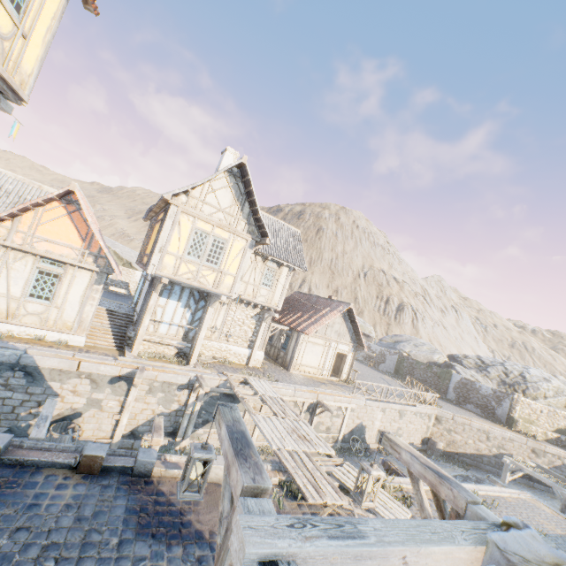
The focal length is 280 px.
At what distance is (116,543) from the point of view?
452 cm

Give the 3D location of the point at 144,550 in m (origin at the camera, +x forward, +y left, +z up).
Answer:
(4.55, 2.23, -4.30)

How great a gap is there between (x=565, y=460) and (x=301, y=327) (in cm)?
2419

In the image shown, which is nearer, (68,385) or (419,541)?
(419,541)

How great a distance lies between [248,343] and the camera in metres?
18.5

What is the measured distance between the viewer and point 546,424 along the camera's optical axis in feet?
85.8

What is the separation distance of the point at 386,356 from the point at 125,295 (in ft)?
109

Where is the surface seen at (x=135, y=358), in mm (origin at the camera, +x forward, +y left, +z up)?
(12234, 6366, -3269)

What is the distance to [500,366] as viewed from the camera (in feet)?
120

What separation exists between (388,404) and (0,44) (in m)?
23.7

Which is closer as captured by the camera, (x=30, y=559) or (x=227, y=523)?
(x=227, y=523)

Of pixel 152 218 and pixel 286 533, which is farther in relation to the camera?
pixel 152 218

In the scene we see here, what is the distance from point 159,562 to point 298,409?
1257cm

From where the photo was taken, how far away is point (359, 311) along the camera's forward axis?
65750 millimetres

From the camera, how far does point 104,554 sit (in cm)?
431

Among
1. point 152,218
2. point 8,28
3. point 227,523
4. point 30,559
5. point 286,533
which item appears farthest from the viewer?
point 152,218

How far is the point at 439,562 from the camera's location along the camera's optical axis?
2199 millimetres

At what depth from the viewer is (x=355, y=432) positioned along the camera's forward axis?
18.9m

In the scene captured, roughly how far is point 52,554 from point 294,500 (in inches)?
187

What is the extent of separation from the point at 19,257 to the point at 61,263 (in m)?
1.33

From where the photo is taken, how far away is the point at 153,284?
13.5 m

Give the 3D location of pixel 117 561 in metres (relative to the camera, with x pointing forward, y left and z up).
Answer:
(4.27, 2.50, -4.19)

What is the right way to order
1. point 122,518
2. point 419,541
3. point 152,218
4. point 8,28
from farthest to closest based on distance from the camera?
point 152,218, point 8,28, point 122,518, point 419,541
